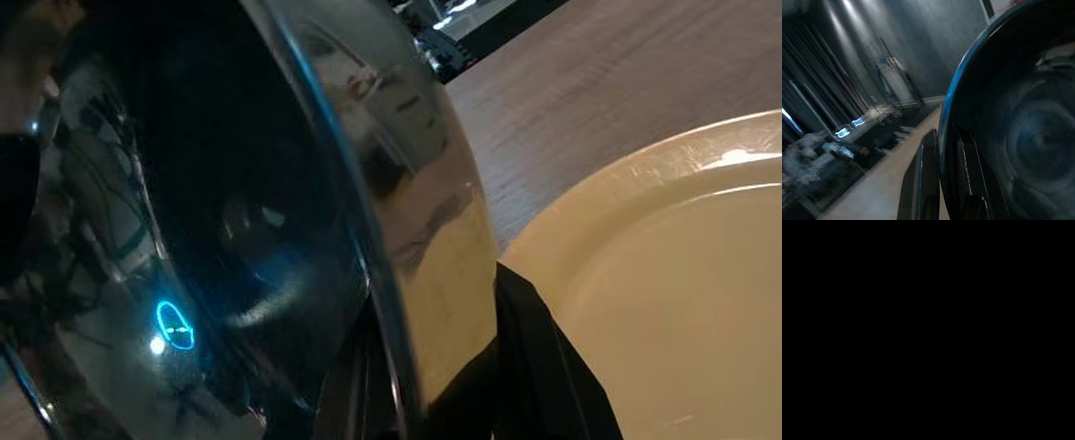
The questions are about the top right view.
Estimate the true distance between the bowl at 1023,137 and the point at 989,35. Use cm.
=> 7.5
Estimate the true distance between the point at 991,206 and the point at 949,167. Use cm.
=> 2.3
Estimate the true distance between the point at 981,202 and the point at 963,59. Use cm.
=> 5.6
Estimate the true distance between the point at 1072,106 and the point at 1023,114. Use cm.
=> 3.1
